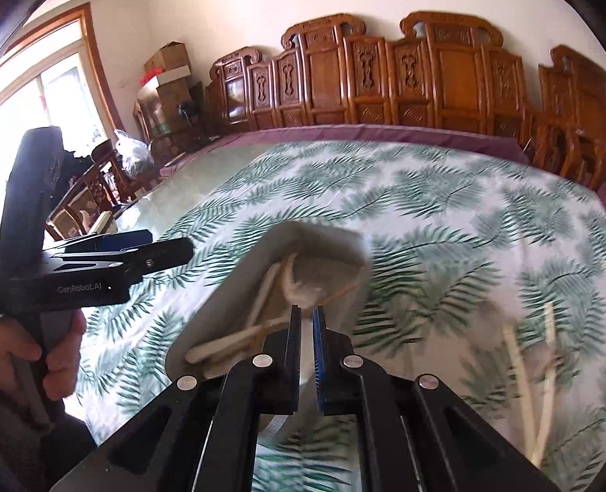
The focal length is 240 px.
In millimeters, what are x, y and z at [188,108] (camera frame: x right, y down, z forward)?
(-831, -1009, 1413)

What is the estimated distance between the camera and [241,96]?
1431mm

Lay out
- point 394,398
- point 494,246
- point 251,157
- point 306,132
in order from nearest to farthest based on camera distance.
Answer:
1. point 394,398
2. point 494,246
3. point 251,157
4. point 306,132

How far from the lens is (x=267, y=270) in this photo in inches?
10.86

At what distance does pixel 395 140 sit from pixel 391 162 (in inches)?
19.58

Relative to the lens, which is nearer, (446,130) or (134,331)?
(134,331)

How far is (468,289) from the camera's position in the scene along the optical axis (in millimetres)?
212

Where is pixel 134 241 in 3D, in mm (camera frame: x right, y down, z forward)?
(-161, -5, 192)

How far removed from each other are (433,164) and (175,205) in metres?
0.61

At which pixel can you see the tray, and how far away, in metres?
[228,303], 0.230 metres

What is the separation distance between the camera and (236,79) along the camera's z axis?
1379 mm

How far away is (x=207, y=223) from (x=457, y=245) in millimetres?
411

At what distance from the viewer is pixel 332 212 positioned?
365 mm

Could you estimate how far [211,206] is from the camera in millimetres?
484

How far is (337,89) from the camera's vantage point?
43.19 inches

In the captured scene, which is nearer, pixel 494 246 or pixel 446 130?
pixel 494 246

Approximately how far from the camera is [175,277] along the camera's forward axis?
0.33 meters

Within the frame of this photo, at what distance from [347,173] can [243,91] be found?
4.669 ft
